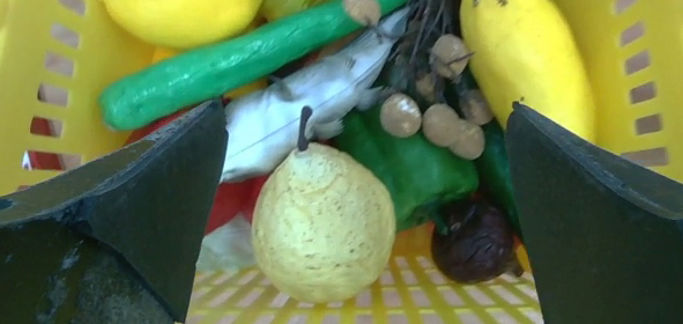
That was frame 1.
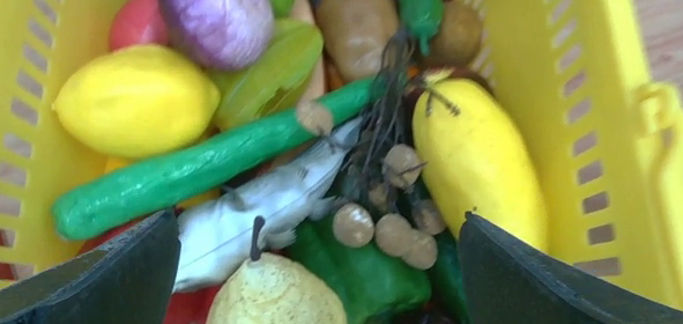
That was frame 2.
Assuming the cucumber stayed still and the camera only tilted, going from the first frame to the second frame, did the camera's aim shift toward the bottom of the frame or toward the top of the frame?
toward the top of the frame

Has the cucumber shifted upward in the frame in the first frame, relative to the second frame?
yes

